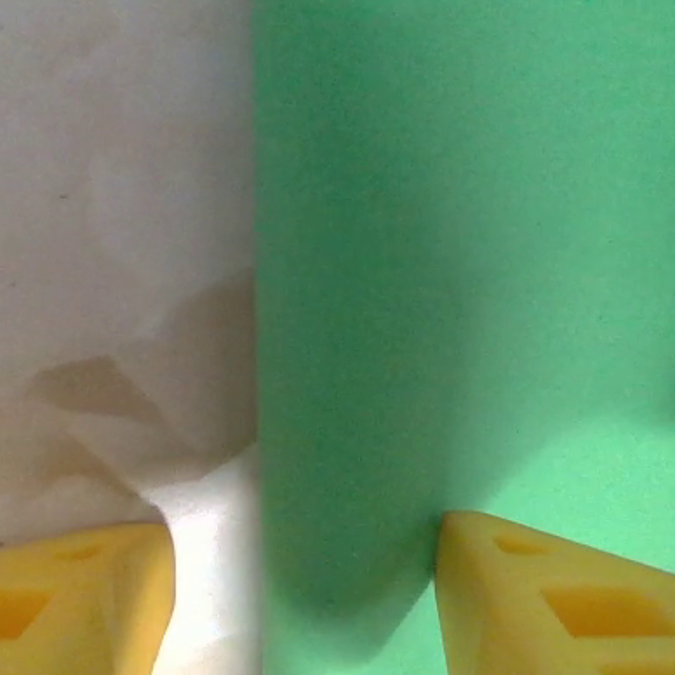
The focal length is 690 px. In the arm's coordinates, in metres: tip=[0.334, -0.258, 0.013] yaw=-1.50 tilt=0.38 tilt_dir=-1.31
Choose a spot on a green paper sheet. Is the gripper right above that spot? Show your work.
Green paper sheet: pixel (548, 91)
Spot straight below the gripper: (297, 542)
Gap right in the picture ≈ 0.030 m
Gap up in the picture ≈ 0.059 m
Picture right, in the arm's axes = (cos(yaw), sin(yaw)) = (cos(-1.50), sin(-1.50)) = (0.071, -0.997)
Picture up, in the arm's axes = (-sin(yaw), cos(yaw)) = (0.997, 0.071)
Move = gap right × picture right + gap up × picture up = 0.030 × (0.071, -0.997) + 0.059 × (0.997, 0.071) = (0.061, -0.026) m
New position = tip + move = (0.334, -0.258) + (0.061, -0.026) = (0.395, -0.284) m
Distance to move = √(0.061² + (-0.026)²) = 0.066 m
Lined up (within 0.02 m)? 0.066 ≥ 0.02, so no
